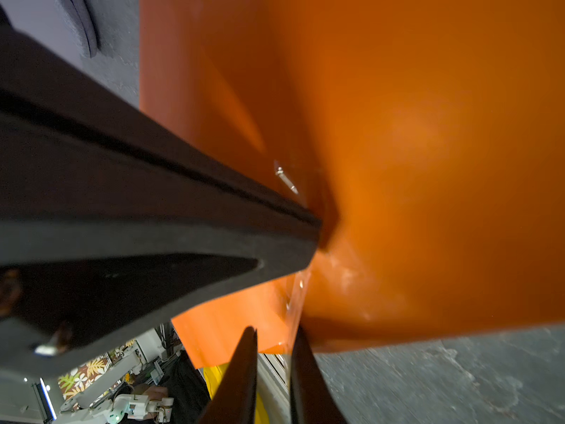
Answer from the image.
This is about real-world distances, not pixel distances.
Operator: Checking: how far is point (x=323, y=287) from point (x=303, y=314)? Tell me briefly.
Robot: The Euclidean distance from point (x=323, y=287) to point (x=303, y=314) measures 1.8 cm.
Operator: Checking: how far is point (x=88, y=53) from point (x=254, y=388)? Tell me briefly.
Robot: The Euclidean distance from point (x=88, y=53) to point (x=254, y=388) measures 45.7 cm.
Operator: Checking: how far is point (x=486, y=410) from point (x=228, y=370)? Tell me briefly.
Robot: The Euclidean distance from point (x=486, y=410) to point (x=228, y=370) measures 15.7 cm.
